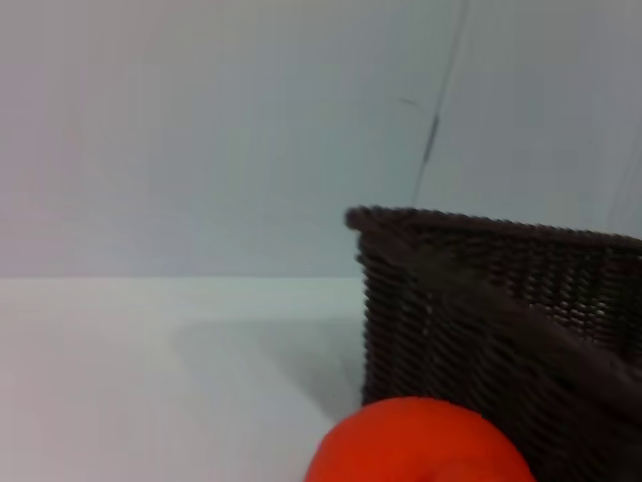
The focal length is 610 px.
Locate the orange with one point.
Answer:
(421, 446)

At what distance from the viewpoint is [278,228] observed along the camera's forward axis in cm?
56.5

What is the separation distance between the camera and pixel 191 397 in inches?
15.52

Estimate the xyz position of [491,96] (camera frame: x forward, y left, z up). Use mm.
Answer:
(601, -172, 143)

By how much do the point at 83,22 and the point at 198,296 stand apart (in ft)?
0.74

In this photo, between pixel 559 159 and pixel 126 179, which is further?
pixel 559 159

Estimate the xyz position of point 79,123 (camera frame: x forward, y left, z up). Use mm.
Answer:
(447, 170, 88)

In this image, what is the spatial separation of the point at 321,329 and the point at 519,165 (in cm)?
29.7

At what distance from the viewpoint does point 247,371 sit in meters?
0.43

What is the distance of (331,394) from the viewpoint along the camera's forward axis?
0.44 m

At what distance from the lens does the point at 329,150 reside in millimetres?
554

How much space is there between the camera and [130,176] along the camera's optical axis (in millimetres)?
481

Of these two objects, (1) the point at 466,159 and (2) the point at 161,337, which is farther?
(1) the point at 466,159

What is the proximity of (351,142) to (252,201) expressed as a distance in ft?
0.35

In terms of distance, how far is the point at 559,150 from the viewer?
669 millimetres

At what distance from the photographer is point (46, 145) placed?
0.44 metres

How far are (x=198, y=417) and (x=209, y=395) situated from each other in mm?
22
